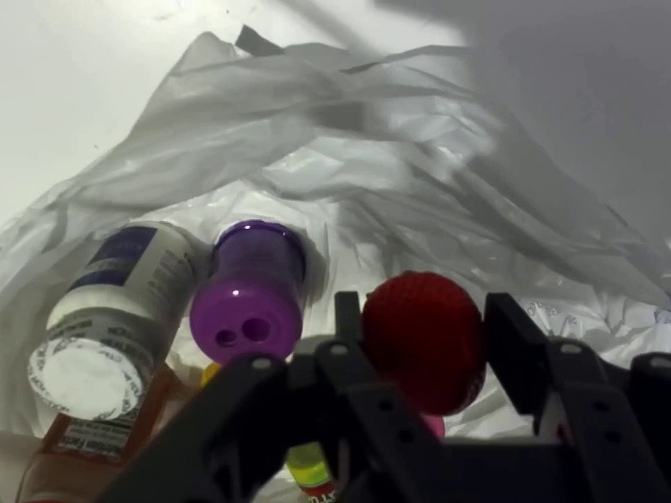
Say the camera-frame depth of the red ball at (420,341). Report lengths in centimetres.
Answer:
The red ball at (420,341) sits about 15.8 centimetres away.
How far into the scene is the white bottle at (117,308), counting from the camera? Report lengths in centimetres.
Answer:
Around 18.9 centimetres.
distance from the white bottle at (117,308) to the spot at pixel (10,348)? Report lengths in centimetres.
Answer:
Roughly 9.5 centimetres.
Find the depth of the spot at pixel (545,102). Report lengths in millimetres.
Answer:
The camera is 219 millimetres from the spot at pixel (545,102).
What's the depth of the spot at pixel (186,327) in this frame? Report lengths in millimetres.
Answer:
About 265 millimetres from the camera.
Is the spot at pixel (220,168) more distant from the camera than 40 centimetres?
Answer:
Nope.
